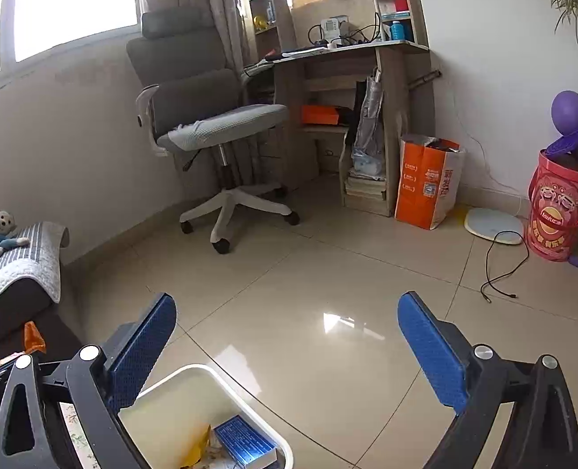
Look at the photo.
### Is point (389, 352) more in the foreground than point (148, 147)? Return a boolean.
True

### Is point (56, 166) more in the foreground than point (128, 149)? Return a boolean.
True

### Depth to point (353, 155), please. Answer in a sentence.
In camera coordinates, point (353, 155) has a depth of 1106 mm.

### How far into the scene is point (213, 248), counting from the camera? Answer in a sentence.
From the viewpoint of this photo, point (213, 248) is 1109 mm away.

### Point (148, 147) to point (484, 96), how far? Answer in a sentence.
A string stretched from point (148, 147) to point (484, 96) would measure 1532 mm.

### For the log: distance between point (213, 248) and point (56, 166)? Answer in a sentence.
The actual distance between point (213, 248) and point (56, 166) is close to 843 mm.

### Where along the depth axis is point (484, 96), counting from the camera? Answer in a sentence.
Point (484, 96) sits 770 mm from the camera.

